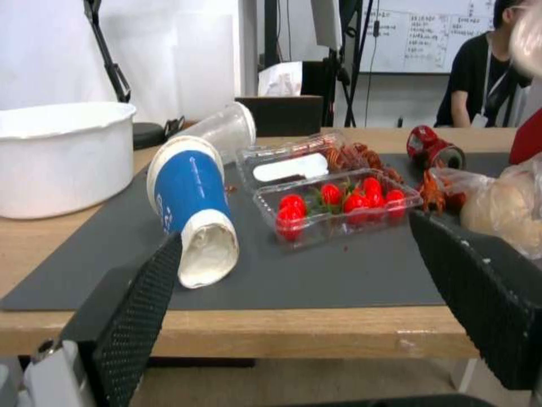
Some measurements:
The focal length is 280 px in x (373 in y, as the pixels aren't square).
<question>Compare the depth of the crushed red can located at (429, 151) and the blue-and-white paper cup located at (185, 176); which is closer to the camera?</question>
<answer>The blue-and-white paper cup, by the look of it.</answer>
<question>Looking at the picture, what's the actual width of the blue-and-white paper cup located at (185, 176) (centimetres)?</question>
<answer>Close to 6.8cm.</answer>
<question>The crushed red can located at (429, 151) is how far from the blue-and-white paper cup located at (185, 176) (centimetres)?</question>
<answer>approx 40.2cm</answer>
